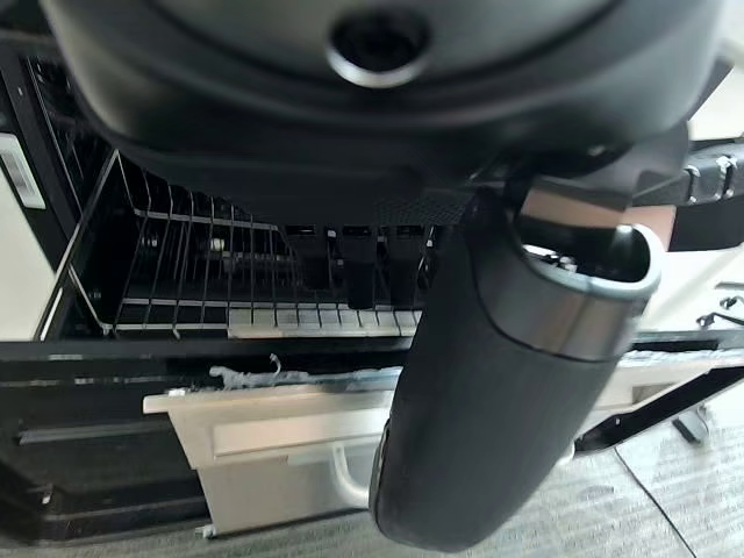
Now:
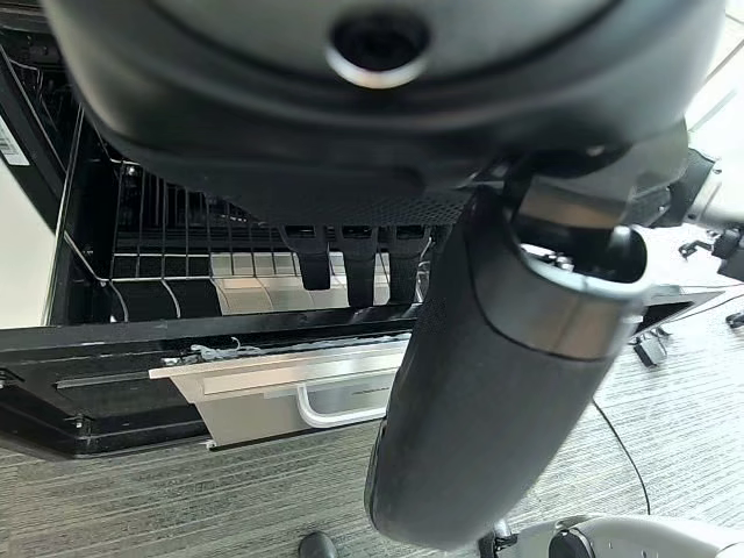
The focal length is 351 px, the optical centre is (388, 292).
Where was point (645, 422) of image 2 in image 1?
[700, 508]
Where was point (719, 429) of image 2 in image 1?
out of view
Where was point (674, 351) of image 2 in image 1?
[714, 425]
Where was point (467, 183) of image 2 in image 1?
on the gripper
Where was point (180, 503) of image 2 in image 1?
out of view
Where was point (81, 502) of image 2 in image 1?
out of view
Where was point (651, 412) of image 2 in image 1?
[704, 495]
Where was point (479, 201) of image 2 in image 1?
on the gripper
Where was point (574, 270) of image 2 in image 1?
on the gripper
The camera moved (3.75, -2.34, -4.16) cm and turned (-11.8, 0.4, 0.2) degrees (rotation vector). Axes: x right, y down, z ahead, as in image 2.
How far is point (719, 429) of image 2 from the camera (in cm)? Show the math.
In image 1: out of view, so can't triangulate
Depth ≈ 102.6 cm
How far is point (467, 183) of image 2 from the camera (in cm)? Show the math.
In image 1: it moves with the camera, so can't triangulate
Depth ≈ 6.3 cm
